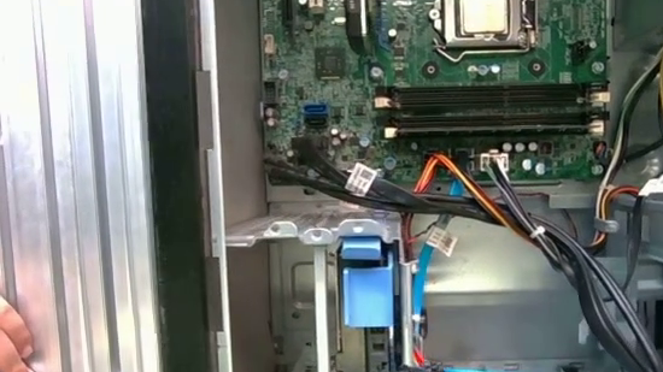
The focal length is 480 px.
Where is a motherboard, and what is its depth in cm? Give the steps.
Location: (427, 30)
Edges: (262, 46), (605, 46)
Apparent span = 605 - 262 = 343 px
True span: about 24.2 cm
Depth = focal length * true span / apparent span = 480 * 24.2 / 343 = 33.9 cm
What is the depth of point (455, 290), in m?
0.366
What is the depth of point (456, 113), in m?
0.337
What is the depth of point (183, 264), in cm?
19.0
